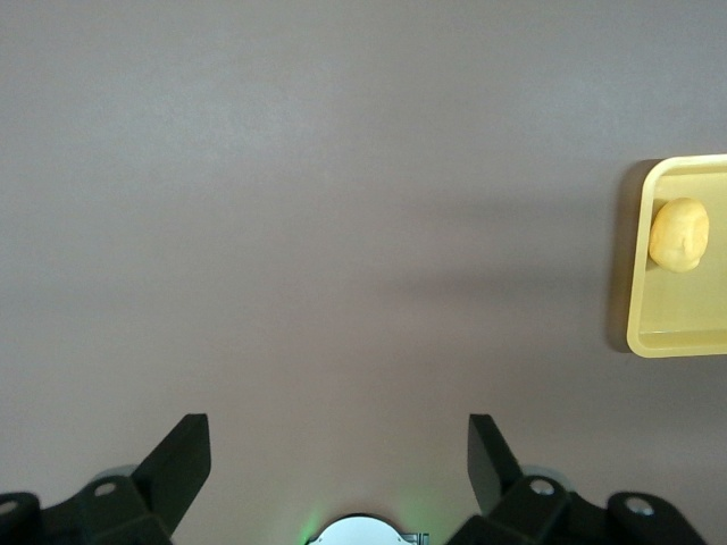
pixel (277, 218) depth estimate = 22 inches
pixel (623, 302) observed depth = 23 inches
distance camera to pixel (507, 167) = 21 inches
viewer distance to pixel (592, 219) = 22 inches
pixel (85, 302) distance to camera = 23 inches
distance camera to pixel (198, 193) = 22 inches
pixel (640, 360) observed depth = 24 inches
